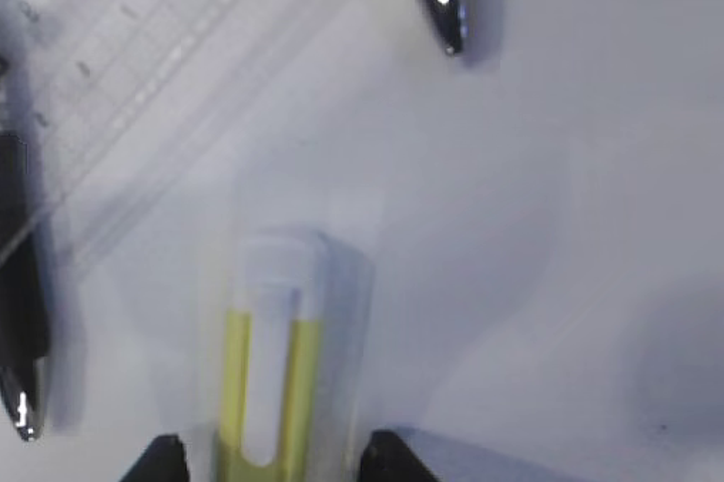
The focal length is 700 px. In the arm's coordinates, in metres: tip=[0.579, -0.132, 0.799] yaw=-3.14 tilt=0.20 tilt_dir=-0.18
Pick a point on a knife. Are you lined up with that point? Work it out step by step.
Knife: at (270, 375)
Where the gripper would land: (267, 452)
Gap right in the picture ≈ 0.001 m
Gap up in the picture ≈ 0.018 m
Picture right, in the arm's axes = (cos(yaw), sin(yaw)) = (cos(-3.14), sin(-3.14)) = (-1.000, -0.002)
Picture up, in the arm's axes = (-sin(yaw), cos(yaw)) = (0.002, -1.000)
Move = gap right × picture right + gap up × picture up = 0.001 × (-1.000, -0.002) + 0.018 × (0.002, -1.000) = (-0.001, -0.018) m
New position = tip + move = (0.579, -0.132) + (-0.001, -0.018) = (0.578, -0.150) m
Distance to move = √((-0.001)² + (-0.018)²) = 0.018 m
Lined up (within 0.02 m)? 0.018 < 0.02, so yes
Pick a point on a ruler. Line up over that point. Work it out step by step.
Ruler: at (87, 119)
Where the gripper would land: (267, 452)
Gap right in the picture ≈ -0.030 m
Gap up in the picture ≈ 0.055 m
Picture right, in the arm's axes = (cos(yaw), sin(yaw)) = (cos(-3.14), sin(-3.14)) = (-1.000, -0.002)
Picture up, in the arm's axes = (-sin(yaw), cos(yaw)) = (0.002, -1.000)
Move = gap right × picture right + gap up × picture up = -0.030 × (-1.000, -0.002) + 0.055 × (0.002, -1.000) = (0.030, -0.055) m
New position = tip + move = (0.579, -0.132) + (0.030, -0.055) = (0.609, -0.187) m
Distance to move = √(0.030² + (-0.055)²) = 0.063 m
Already lined up (within 0.02 m)? 0.063 ≥ 0.02, so no
